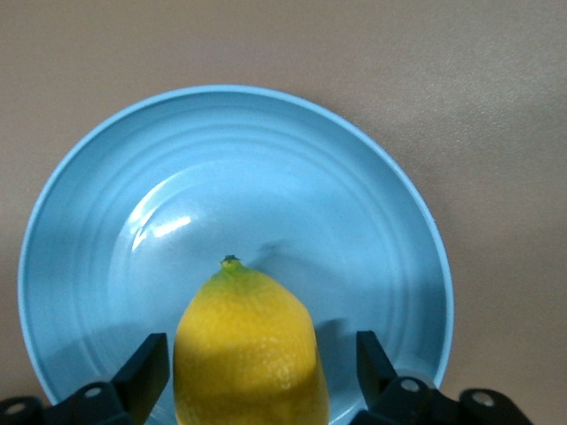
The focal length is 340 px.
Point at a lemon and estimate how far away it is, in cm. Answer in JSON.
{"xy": [246, 362], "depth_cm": 11.6}
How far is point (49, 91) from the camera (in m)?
0.18
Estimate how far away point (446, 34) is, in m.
0.15
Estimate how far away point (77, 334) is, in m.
0.17
